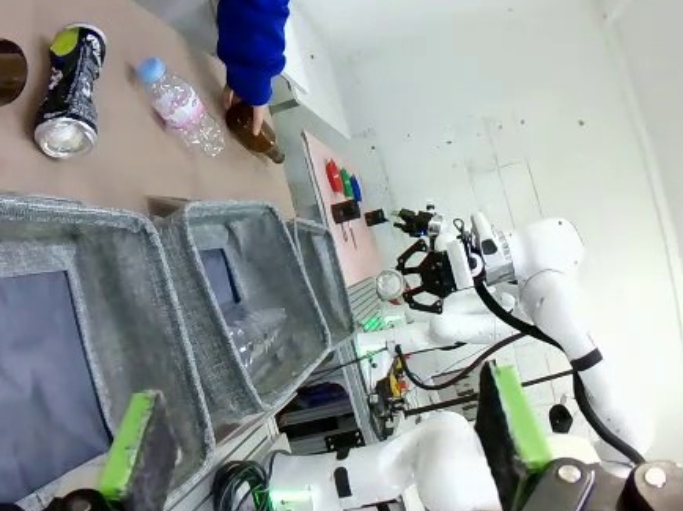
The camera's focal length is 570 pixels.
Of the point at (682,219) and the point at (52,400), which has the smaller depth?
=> Going with the point at (52,400).
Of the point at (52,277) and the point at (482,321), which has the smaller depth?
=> Going with the point at (52,277).
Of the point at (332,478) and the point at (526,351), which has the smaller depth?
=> Going with the point at (332,478).
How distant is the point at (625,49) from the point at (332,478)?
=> I get 295 centimeters.
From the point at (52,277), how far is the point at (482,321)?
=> I'd say 185 centimeters.
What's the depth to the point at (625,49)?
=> Roughly 285 centimeters.
